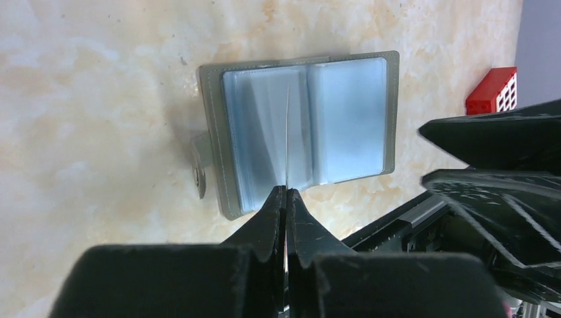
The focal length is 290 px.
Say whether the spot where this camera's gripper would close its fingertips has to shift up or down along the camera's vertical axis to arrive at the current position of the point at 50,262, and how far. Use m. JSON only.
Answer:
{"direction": "down", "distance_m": 0.034}

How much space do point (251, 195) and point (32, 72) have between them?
5.21 inches

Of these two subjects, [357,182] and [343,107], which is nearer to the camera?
[343,107]

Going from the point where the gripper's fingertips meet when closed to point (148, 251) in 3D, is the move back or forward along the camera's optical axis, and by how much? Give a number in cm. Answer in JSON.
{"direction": "back", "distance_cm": 11.6}

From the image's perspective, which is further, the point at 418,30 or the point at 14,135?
the point at 418,30

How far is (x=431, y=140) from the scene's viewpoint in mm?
173

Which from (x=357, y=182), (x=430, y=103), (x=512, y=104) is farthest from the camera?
(x=512, y=104)

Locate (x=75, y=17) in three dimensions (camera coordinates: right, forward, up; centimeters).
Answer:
(-9.9, 13.4, 6.7)

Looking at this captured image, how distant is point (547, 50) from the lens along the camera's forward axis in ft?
1.635

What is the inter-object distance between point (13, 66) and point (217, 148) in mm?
104

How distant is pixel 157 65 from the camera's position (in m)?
0.159

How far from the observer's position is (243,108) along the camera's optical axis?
0.184 m

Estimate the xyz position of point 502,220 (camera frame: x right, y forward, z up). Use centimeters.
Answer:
(12.0, 15.6, -3.4)

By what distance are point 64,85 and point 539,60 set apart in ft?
2.266

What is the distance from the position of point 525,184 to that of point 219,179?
0.553 feet

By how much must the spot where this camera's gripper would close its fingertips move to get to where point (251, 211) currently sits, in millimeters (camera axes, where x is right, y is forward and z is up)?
(-24, 55, -18)

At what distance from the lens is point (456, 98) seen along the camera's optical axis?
386 mm

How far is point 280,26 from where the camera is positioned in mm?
202

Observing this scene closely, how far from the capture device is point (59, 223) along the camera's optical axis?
0.473ft

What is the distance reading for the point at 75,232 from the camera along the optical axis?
0.149m

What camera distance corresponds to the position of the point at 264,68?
0.189 metres

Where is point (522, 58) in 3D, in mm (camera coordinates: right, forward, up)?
(429, 510, 181)

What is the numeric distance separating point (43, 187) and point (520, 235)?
25.4cm

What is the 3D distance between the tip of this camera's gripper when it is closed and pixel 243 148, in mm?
57

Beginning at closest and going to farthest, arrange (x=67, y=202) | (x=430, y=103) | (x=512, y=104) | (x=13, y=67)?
1. (x=13, y=67)
2. (x=67, y=202)
3. (x=430, y=103)
4. (x=512, y=104)

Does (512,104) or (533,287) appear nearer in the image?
(533,287)

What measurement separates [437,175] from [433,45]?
25.0 centimetres
